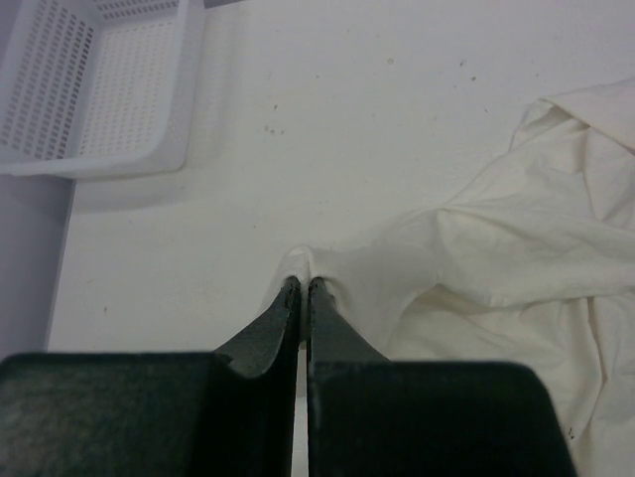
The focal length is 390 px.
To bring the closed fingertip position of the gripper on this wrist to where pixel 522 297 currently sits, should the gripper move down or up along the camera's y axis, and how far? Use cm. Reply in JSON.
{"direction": "down", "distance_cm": 2.9}

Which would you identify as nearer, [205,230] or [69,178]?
[205,230]

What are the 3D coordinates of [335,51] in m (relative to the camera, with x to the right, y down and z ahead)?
(0.017, -0.261, 0.528)

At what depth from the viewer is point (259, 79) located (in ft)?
1.780

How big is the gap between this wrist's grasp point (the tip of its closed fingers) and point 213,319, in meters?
0.339

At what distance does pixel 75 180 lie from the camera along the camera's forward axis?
0.570 meters

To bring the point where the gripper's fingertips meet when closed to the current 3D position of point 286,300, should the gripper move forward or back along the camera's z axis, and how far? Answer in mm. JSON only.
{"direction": "back", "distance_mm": 25}

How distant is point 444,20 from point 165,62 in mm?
410

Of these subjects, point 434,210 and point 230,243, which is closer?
point 434,210

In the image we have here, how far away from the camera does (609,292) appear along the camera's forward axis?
0.346m

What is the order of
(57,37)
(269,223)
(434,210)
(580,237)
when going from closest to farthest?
(580,237), (434,210), (269,223), (57,37)

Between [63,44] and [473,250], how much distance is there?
65.8 cm

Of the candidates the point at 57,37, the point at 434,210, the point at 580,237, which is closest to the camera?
the point at 580,237

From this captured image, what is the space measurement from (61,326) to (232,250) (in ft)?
0.839

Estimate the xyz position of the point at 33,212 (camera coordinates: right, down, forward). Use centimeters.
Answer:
(-41.6, -4.2, 54.7)

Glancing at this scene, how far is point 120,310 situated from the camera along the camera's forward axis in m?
0.490

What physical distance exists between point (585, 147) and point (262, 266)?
0.370m

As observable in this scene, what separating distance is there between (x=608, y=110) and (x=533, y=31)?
152 millimetres

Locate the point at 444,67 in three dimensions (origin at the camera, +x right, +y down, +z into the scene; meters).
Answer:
(0.153, -0.219, 0.484)

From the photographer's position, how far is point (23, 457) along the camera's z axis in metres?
0.029

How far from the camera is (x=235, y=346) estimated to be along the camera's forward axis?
86 millimetres

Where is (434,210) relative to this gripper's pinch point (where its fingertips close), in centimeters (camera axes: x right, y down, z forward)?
(12.8, -5.9, 27.3)

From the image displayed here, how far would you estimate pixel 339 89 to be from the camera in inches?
20.01

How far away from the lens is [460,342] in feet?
1.260

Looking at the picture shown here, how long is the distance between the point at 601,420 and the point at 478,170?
0.266 m

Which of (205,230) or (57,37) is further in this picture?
(57,37)

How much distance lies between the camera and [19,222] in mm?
528
